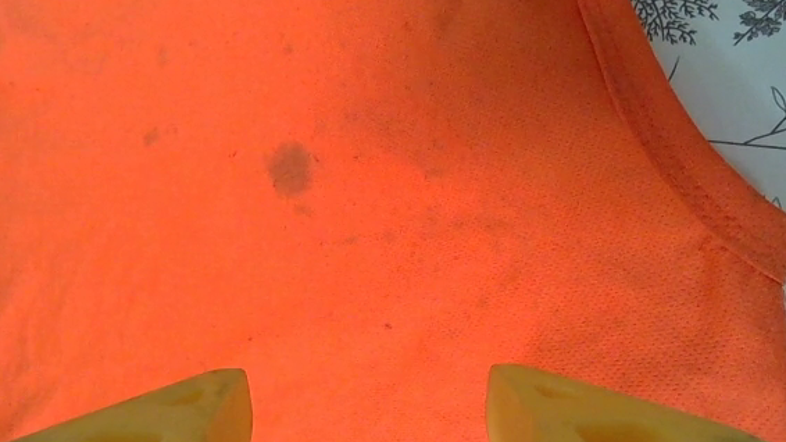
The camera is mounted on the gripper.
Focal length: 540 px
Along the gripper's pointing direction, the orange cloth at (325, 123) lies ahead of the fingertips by 13 centimeters.
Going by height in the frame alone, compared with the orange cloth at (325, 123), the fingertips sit lower.
